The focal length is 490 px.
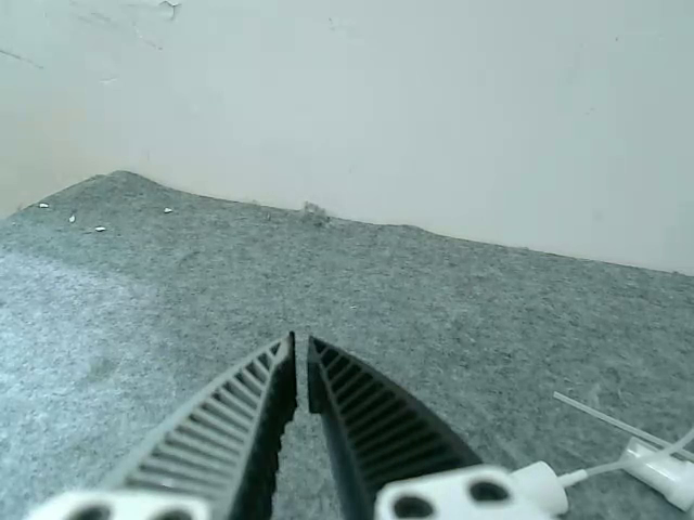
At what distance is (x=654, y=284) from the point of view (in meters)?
0.459

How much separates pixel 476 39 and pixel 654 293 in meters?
0.278

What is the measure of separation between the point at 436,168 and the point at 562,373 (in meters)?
0.228

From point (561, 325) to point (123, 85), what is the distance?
19.75 inches

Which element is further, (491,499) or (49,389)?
(49,389)

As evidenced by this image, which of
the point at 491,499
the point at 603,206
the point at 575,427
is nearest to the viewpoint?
the point at 491,499

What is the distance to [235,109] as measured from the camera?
1.709 feet

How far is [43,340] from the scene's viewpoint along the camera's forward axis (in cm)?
38.1

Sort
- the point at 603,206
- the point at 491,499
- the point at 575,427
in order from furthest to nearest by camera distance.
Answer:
the point at 603,206 → the point at 575,427 → the point at 491,499

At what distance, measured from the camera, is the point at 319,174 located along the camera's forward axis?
1.775 feet

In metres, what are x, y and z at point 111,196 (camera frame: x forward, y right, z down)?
(0.546, -0.249, -0.067)

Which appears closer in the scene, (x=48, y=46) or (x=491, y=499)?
(x=491, y=499)

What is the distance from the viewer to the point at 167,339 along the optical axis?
0.392m

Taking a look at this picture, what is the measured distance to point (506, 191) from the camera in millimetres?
494

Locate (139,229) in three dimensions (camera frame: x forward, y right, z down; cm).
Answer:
(50.5, -20.1, -2.8)

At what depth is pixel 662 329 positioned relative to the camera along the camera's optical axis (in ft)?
1.355

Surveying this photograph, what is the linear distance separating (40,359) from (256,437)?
346mm

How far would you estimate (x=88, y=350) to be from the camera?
37.6 centimetres

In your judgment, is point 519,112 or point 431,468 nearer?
point 431,468

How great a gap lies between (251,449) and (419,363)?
1.000ft

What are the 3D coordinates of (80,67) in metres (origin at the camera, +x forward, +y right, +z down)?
(0.539, -0.279, -0.206)

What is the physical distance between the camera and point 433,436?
0.299 feet

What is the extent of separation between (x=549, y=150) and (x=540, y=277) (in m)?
0.119
